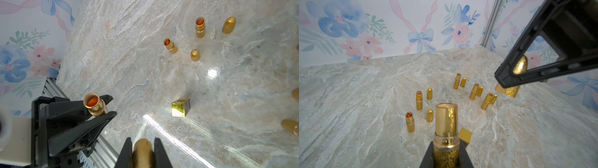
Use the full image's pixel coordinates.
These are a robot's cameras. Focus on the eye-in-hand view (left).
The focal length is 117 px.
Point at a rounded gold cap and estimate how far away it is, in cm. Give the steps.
Location: (143, 153)
Opposite edges: (132, 160), (154, 160)
Span in the image = 154 - 132 = 22 px
Actual span ≈ 1.4 cm
Depth = focal length · actual span / span in the image = 117 · 1.4 / 22 = 7.4 cm
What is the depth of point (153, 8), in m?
0.32
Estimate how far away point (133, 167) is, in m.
0.07
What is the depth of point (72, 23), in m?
0.55
